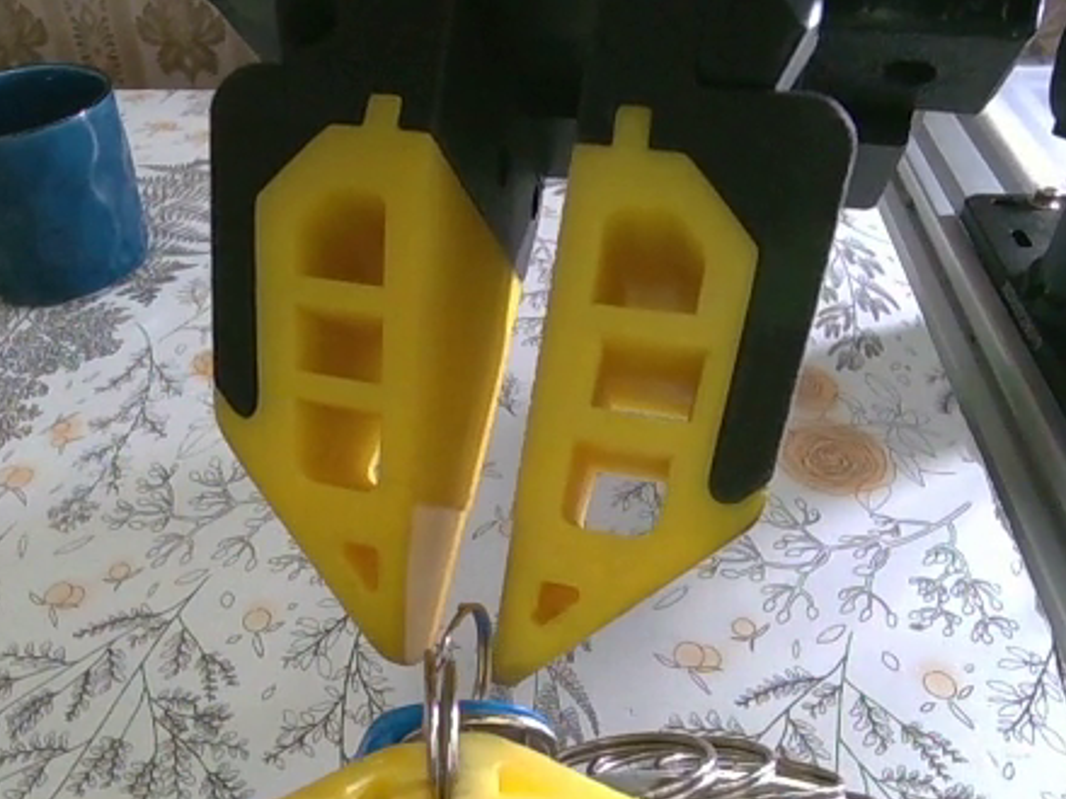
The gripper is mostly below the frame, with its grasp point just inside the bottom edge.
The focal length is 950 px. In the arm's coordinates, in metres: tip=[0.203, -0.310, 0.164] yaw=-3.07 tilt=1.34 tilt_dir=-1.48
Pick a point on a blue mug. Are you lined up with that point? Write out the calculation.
Blue mug: pixel (23, 177)
Going straight down, the gripper lands: below the image
Error right in the image ≈ -0.181 m
Error up in the image ≈ 0.330 m
Image right, in the arm's axes = (cos(yaw), sin(yaw)) = (cos(-3.07), sin(-3.07)) = (-0.997, -0.072)
Image up, in the arm's axes = (-sin(yaw), cos(yaw)) = (0.072, -0.997)
Move = error right × image right + error up × image up = -0.181 × (-0.997, -0.072) + 0.330 × (0.072, -0.997) = (0.204, -0.316) m
New position = tip + move = (0.203, -0.310) + (0.204, -0.316) = (0.407, -0.626) m
Distance to move = √(0.204² + (-0.316)²) = 0.376 m
Lined up (within 0.02 m)? 0.376 ≥ 0.02, so no
